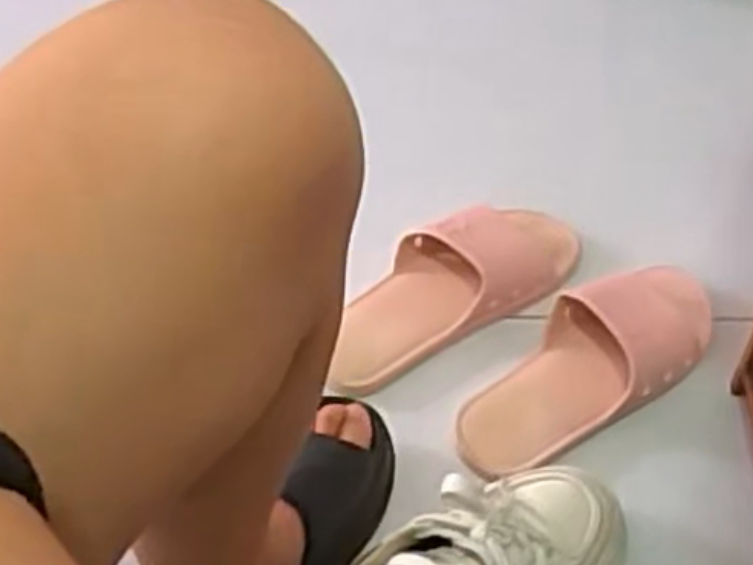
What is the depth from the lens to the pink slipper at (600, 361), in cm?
81.4
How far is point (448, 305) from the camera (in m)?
0.83
